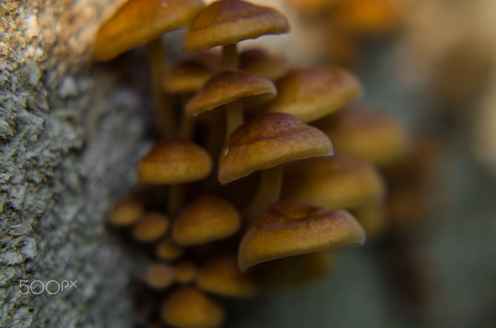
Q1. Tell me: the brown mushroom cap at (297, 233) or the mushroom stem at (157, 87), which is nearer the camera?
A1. the brown mushroom cap

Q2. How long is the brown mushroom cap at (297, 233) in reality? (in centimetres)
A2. around 2.6 cm

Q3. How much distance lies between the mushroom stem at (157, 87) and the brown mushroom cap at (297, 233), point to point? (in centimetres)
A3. around 6.3 cm

